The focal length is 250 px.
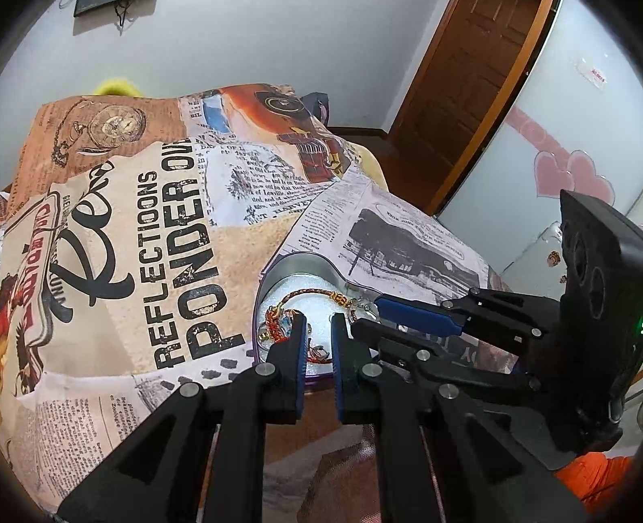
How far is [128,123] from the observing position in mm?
315

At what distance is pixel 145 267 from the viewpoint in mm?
174

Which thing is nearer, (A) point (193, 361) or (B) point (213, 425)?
(B) point (213, 425)

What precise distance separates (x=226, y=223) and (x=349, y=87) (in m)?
1.74

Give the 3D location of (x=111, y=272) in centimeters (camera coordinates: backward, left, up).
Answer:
(-15.6, 18.0, -1.0)

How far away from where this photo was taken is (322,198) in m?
0.28

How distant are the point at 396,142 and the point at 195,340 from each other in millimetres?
2196

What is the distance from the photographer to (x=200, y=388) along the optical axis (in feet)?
0.21

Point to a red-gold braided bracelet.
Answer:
(307, 291)

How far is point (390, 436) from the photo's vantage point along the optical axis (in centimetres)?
5.0

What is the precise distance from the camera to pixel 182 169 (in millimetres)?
238

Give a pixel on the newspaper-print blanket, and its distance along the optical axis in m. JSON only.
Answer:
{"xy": [180, 225], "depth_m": 0.208}

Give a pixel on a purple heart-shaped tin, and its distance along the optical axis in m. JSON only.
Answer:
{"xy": [295, 264], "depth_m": 0.188}

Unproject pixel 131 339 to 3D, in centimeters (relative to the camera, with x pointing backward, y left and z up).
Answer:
(-13.7, 14.0, -5.8)

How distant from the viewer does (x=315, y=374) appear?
0.437 feet

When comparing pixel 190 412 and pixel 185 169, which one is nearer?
pixel 190 412

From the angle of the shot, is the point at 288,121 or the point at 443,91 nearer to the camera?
the point at 288,121

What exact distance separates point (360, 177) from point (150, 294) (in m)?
0.32

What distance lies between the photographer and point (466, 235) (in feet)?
3.66

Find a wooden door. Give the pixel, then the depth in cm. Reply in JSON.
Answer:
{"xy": [475, 92], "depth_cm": 117.4}

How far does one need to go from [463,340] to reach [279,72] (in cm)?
151.6
